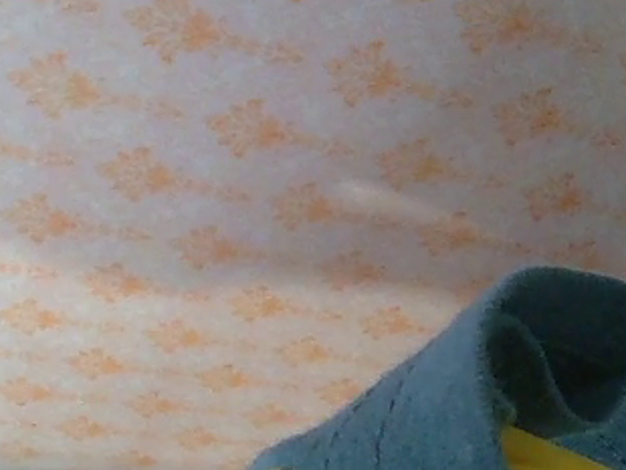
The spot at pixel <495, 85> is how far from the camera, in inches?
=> About 20.2 in.
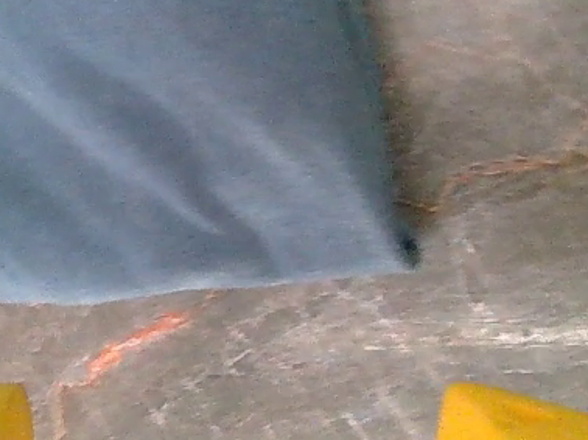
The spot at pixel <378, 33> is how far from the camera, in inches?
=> About 4.9 in.
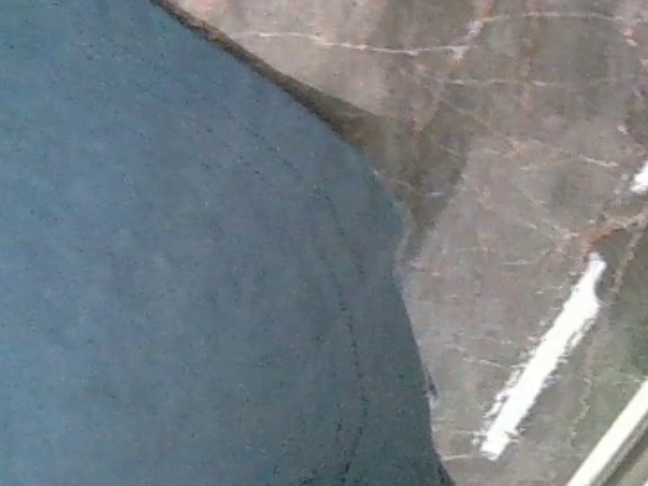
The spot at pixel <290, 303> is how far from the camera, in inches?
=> About 6.6 in.
